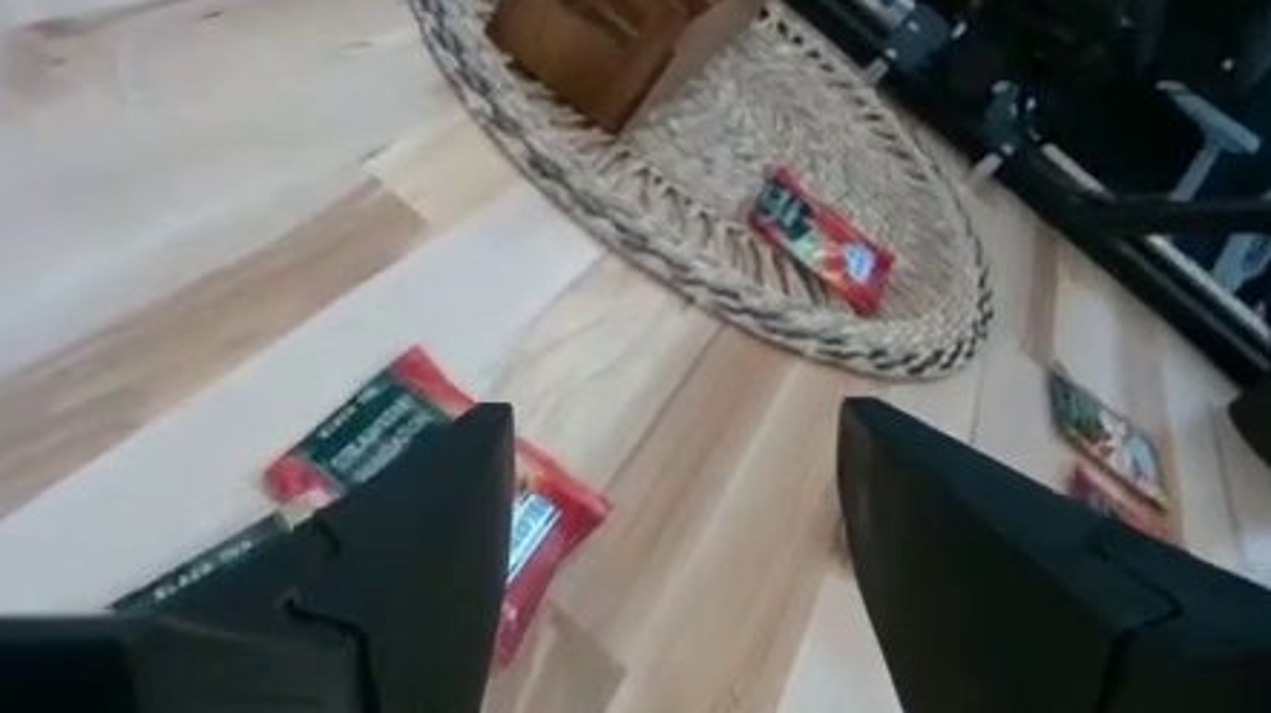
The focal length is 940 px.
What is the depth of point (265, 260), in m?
0.279
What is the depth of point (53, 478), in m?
0.205
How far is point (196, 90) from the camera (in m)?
0.311
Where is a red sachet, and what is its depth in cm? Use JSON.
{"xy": [800, 222], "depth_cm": 45.5}
